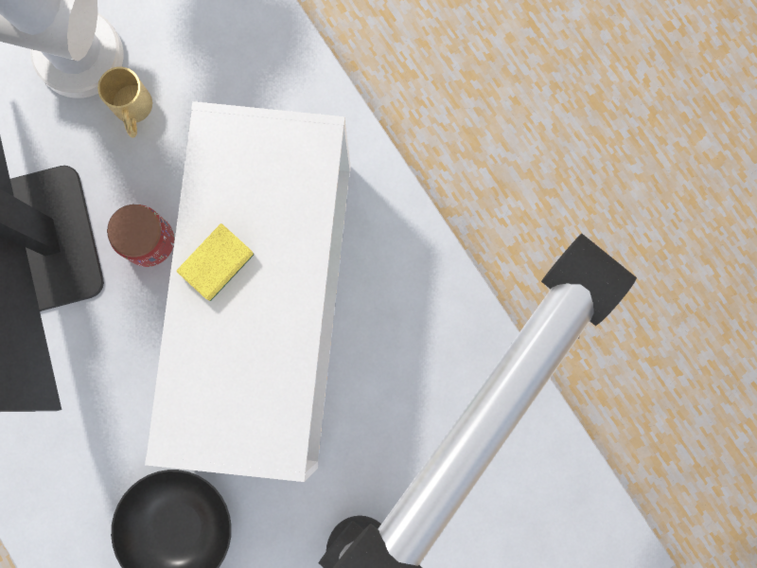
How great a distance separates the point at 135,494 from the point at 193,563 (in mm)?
137

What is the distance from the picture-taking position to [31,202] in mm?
1568

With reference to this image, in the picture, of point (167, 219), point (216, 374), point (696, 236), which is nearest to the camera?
point (216, 374)

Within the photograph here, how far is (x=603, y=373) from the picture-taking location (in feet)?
7.545

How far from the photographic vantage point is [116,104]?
1594 millimetres

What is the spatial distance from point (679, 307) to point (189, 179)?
141.0 cm

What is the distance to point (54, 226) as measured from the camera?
1561mm

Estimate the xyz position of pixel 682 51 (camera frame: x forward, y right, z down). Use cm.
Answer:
(239.6, 74.1, -56.6)

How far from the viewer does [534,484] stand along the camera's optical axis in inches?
59.91

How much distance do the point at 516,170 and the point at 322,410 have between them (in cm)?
104.4

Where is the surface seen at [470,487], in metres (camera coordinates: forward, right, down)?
(1.080, 0.101, 0.223)

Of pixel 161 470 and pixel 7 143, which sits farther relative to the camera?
pixel 7 143

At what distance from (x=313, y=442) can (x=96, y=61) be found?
2.287 feet

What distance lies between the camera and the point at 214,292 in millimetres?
1264

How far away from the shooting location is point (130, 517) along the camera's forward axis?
1.497 meters

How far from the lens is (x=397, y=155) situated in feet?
5.205

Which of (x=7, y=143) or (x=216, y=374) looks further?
(x=7, y=143)
